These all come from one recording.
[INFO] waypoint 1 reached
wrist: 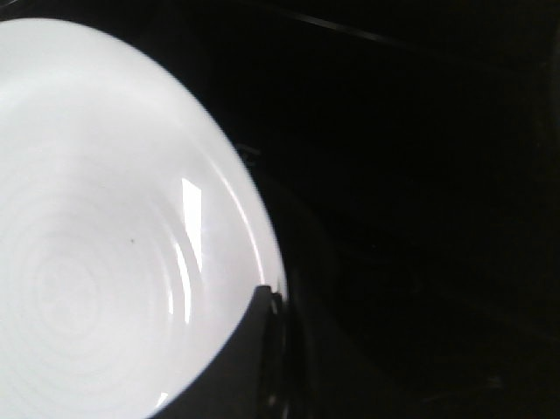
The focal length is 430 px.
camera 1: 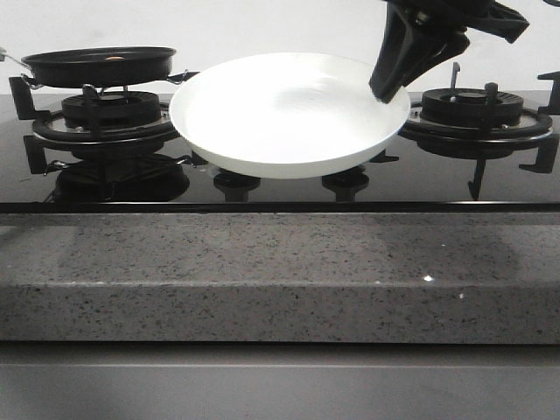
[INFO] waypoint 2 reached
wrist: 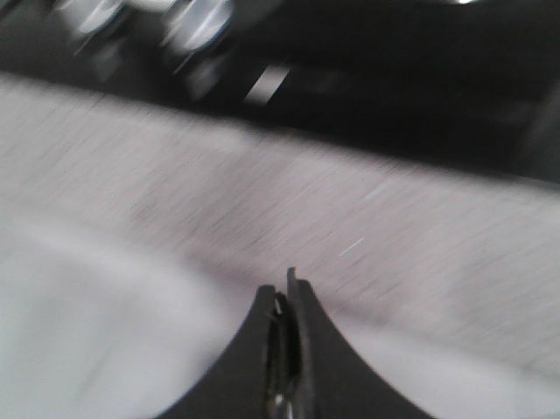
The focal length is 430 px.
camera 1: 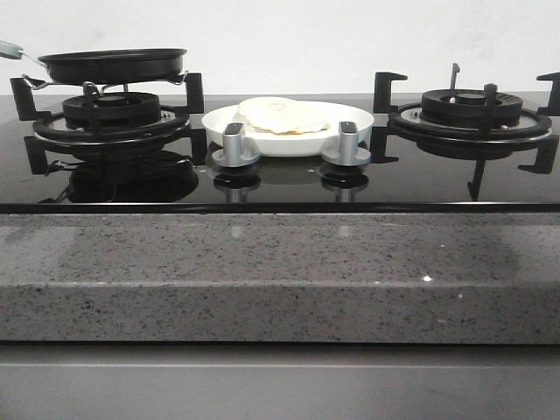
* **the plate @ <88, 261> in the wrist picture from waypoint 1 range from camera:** 13.9cm
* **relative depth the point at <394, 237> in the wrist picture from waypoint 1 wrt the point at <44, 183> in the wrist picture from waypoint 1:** 4.0cm
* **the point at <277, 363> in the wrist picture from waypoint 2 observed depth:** 8.3cm
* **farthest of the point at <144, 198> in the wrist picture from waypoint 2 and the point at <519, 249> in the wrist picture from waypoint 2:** the point at <144, 198> in the wrist picture from waypoint 2
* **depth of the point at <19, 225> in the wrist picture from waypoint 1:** 14.3cm
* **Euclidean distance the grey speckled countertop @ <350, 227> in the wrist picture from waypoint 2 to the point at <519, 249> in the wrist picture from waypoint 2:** 9.0cm
